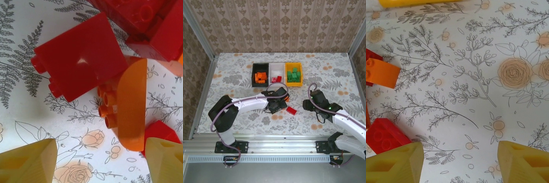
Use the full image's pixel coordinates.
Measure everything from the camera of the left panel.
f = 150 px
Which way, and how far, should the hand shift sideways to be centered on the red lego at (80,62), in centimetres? Left: 1.1 cm
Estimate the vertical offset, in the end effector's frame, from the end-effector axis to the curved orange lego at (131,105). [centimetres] Up: 2.2 cm
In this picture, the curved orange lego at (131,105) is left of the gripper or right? Right
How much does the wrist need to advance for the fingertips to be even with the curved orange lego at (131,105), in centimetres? 1.0 cm
